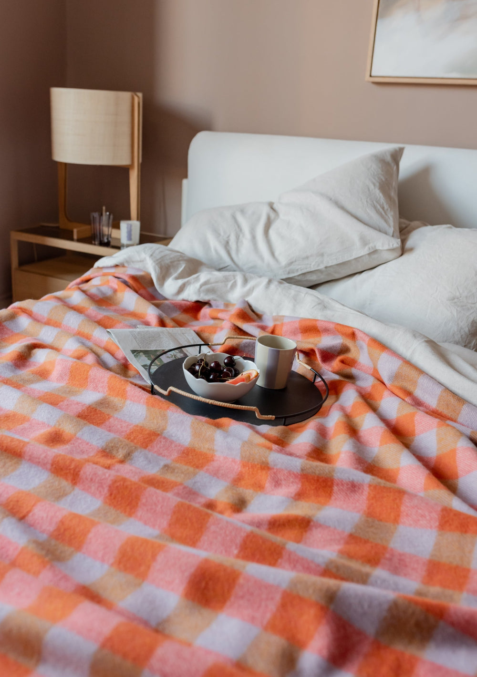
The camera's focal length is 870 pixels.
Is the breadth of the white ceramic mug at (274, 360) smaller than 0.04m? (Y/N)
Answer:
N
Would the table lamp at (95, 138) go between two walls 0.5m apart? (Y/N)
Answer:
Y
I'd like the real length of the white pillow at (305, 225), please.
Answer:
~0.67m
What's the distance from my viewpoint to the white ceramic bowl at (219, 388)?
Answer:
~1.71m
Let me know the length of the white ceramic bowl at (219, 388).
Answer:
~0.14m
